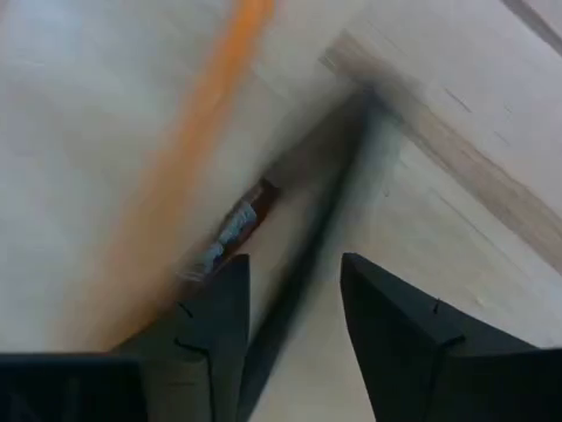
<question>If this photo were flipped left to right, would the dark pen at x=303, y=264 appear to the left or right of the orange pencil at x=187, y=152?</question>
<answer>Left.</answer>
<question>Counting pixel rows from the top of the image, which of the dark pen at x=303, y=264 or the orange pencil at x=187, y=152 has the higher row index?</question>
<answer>The dark pen.</answer>
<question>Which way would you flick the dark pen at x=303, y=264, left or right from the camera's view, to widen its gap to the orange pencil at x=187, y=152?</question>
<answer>Right.</answer>
